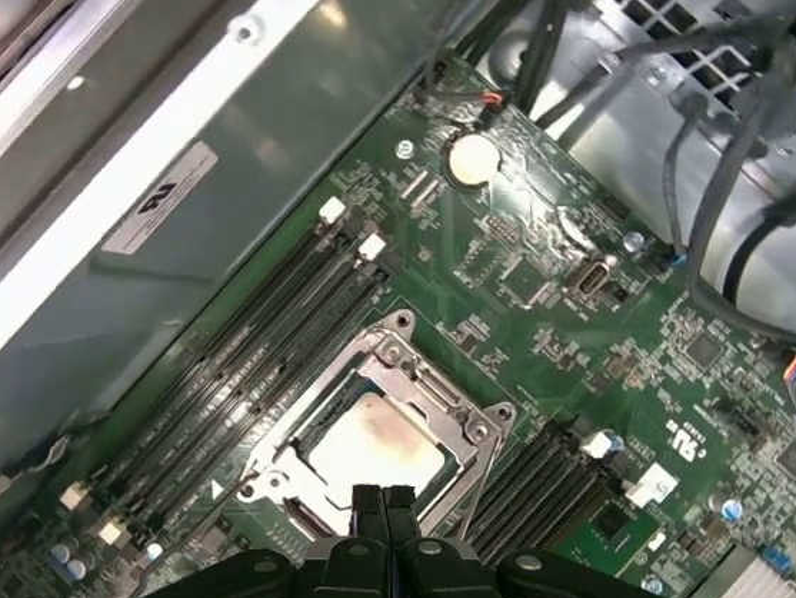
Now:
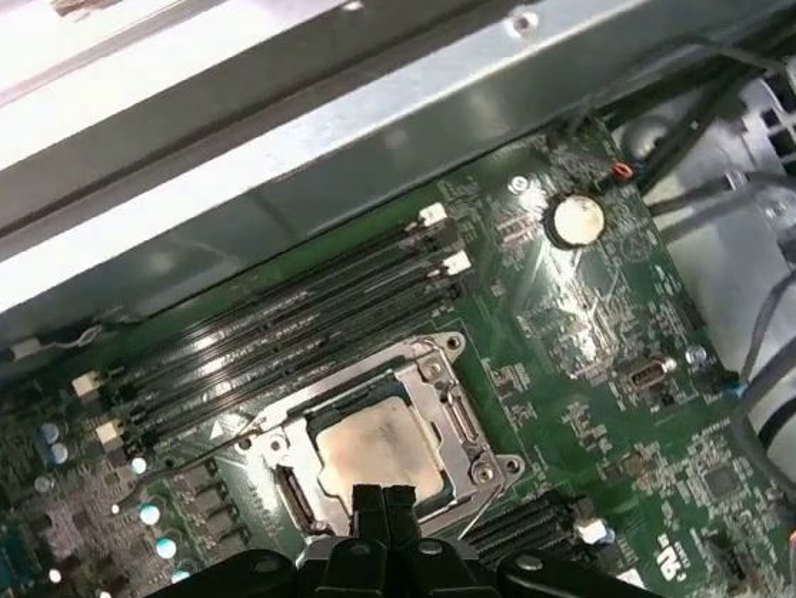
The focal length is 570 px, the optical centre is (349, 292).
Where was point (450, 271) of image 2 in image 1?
[369, 256]
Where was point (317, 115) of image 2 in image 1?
[86, 196]
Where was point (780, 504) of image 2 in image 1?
[767, 349]
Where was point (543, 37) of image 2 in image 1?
[275, 34]
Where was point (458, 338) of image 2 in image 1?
[405, 314]
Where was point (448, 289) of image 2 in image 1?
[375, 274]
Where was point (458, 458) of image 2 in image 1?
[448, 427]
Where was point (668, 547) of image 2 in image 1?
[678, 430]
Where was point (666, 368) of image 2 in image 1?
[608, 265]
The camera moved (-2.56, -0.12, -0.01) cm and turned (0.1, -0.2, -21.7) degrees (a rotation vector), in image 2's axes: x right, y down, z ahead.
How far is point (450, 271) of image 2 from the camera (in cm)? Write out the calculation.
In image 1: (369, 256)
Lens distortion: small
Without the rotation = (369, 256) rotated by (-0.1, 0.2, 21.7) degrees = (383, 267)
Disparity in x = 383 - 450 = -67 px
Pixels from centre = 383 - 349 = 34 px
Depth = (focal length × move right - pixels from centre × move ahead) / disparity = (570 × (-2.56) - 34 × (-0.01)) / (-67) = (-1459.2 - (-0.34)) / (-67) = -1458.86 / (-67) = 21.8 cm
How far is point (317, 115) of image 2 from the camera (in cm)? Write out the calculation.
In image 1: (86, 196)
Lens distortion: small
Without the rotation = (86, 196) rotated by (-0.1, 0.2, 21.7) degrees = (142, 107)
Disparity in x = 142 - 317 = -175 px
Pixels from centre = 142 - 349 = -207 px
Depth = (focal length × move right - pixels from centre × move ahead) / disparity = (570 × (-2.56) - (-207) × (-0.01)) / (-175) = (-1459.2 - 2.07) / (-175) = -1461.27 / (-175) = 8.4 cm
